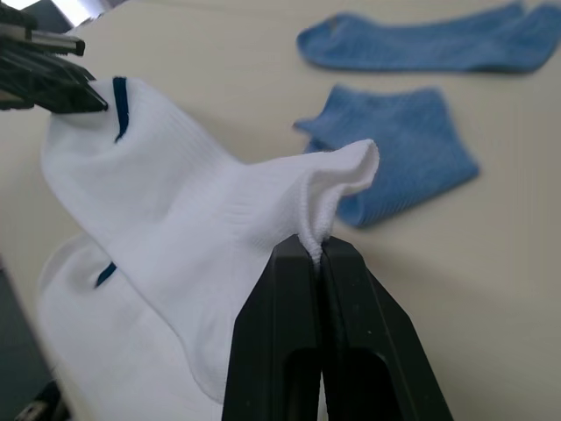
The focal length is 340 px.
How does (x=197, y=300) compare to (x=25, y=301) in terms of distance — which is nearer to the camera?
(x=197, y=300)

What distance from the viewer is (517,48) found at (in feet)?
0.876

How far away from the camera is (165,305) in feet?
0.410

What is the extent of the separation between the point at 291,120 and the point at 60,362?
236 mm

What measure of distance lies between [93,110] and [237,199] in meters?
0.120

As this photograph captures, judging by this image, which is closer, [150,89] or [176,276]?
[176,276]

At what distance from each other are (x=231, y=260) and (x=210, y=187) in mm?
55

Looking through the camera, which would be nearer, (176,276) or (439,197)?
(176,276)

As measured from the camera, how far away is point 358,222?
20.2cm

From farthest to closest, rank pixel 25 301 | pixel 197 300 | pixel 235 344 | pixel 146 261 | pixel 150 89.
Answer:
pixel 25 301 > pixel 150 89 > pixel 146 261 > pixel 197 300 > pixel 235 344

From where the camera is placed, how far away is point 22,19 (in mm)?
224

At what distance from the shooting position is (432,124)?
0.760 feet

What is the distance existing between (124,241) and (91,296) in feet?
0.320

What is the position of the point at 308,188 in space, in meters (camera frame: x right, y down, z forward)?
(0.007, -0.005, 0.089)

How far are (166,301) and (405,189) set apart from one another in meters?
0.146

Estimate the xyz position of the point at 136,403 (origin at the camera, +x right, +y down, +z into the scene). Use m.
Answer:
(-0.076, 0.104, 0.180)

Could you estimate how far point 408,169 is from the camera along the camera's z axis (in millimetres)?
209

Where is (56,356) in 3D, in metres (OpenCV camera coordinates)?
(-0.138, 0.092, 0.210)

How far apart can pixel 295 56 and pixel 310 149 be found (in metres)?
0.151

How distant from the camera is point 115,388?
18.9 cm

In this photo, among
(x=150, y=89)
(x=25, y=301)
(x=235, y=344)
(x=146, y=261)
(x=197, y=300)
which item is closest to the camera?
(x=235, y=344)

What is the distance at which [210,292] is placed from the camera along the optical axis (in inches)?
4.60

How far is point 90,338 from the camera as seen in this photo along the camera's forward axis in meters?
0.211
